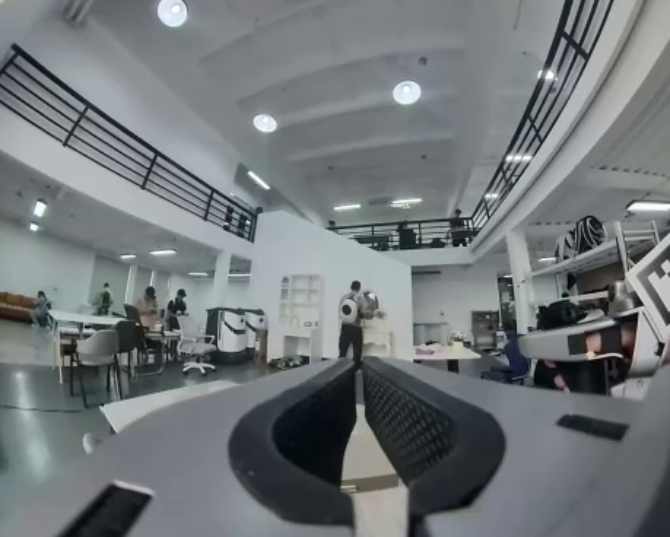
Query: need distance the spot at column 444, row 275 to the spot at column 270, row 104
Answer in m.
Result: 6.479 meters
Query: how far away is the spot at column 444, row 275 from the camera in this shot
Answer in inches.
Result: 222.7 inches
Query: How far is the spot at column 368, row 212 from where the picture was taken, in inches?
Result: 358.5 inches
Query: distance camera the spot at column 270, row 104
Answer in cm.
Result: 458.1 centimeters
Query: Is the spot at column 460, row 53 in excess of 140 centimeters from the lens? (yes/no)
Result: Yes
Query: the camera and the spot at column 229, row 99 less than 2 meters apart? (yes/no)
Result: No
